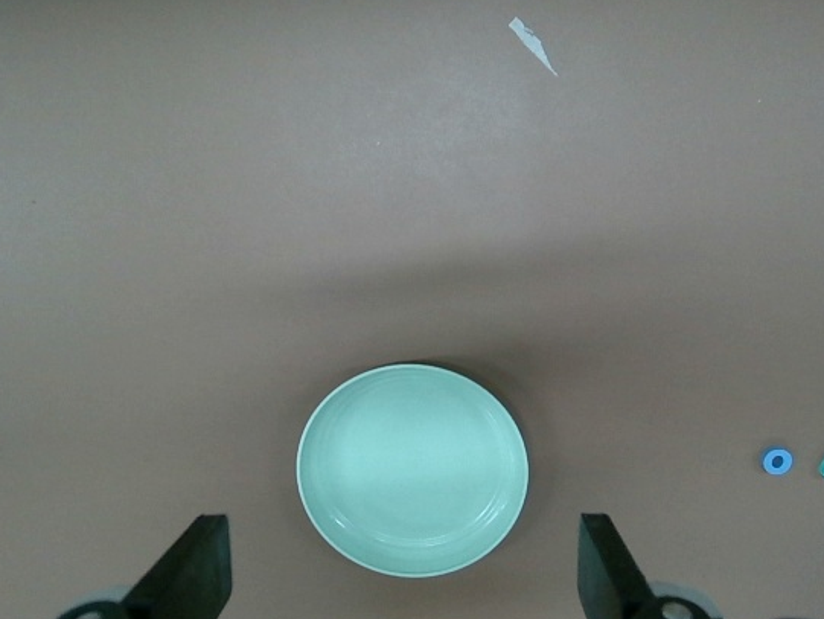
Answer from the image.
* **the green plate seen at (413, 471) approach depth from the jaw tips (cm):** 35.5
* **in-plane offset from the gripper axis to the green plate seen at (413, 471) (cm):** left by 1.7, down by 12.0
